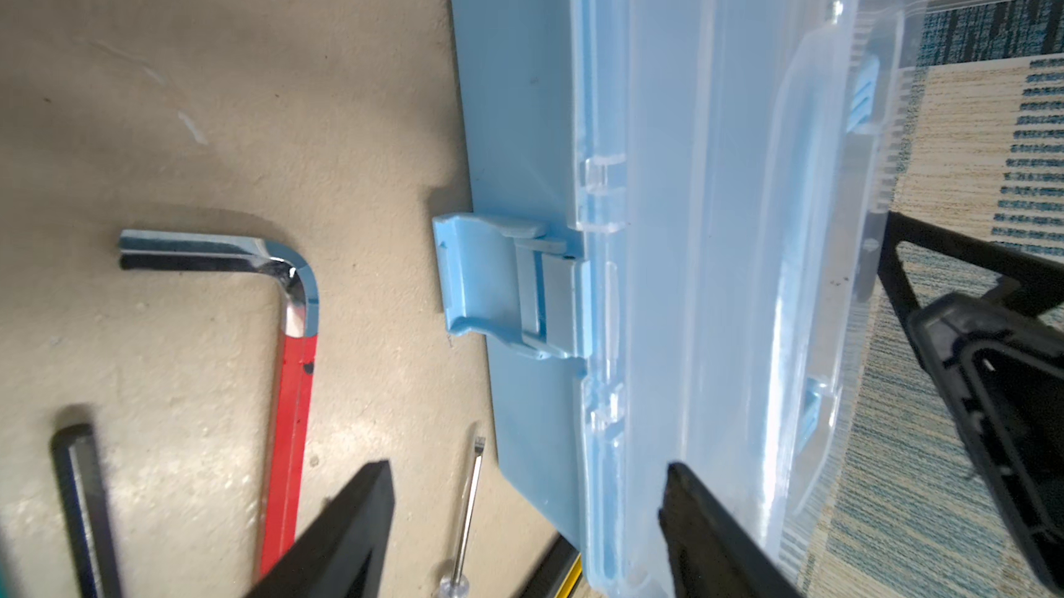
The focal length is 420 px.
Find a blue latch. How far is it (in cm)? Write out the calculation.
Position in the image: (513, 283)
Endpoints: (510, 218), (515, 349)
Span in the image = √((515 − 510)² + (349 − 218)²) = 131 px
True span ≈ 4.3 cm
Distance from the camera = focal length × true span ÷ span in the image = 420 × 4.3 ÷ 131 = 13.8 cm
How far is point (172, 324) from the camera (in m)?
0.120
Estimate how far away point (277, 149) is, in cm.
13.1
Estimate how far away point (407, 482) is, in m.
0.187
